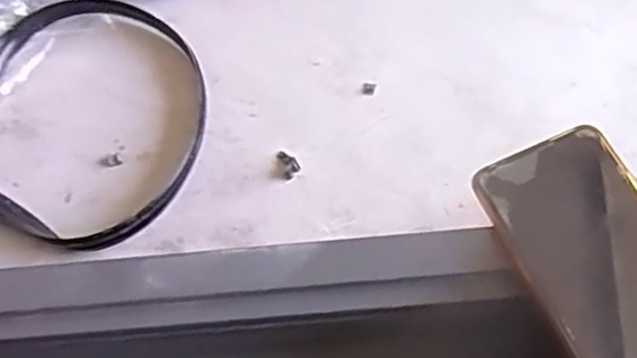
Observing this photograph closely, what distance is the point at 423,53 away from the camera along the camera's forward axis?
71.6 centimetres

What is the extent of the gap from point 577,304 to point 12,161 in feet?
1.875

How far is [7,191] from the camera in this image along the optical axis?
0.696 meters

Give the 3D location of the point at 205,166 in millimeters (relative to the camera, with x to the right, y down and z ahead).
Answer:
(-102, -11, 682)

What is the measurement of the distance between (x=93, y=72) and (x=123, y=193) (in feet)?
0.502

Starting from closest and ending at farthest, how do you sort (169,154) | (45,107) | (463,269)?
(463,269)
(169,154)
(45,107)

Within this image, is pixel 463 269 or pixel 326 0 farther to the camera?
pixel 326 0

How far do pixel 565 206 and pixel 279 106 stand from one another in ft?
1.254

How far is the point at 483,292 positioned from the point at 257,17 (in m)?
0.466

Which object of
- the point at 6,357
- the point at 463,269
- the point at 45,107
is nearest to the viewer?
the point at 463,269

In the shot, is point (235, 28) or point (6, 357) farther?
point (235, 28)

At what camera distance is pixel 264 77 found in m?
0.718

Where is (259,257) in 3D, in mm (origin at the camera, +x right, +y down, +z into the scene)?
(-30, 41, 383)

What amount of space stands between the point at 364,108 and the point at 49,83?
0.323 metres

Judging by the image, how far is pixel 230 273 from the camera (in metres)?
0.381

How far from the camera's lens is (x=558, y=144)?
1.241 feet

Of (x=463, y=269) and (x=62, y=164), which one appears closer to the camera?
(x=463, y=269)

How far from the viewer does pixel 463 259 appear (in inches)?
14.56

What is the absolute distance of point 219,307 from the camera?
0.383m

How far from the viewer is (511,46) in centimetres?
71.1

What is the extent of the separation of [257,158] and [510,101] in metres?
0.244

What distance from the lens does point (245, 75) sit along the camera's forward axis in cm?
72.2

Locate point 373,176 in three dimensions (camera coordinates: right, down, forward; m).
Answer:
(0.051, -0.002, 0.655)
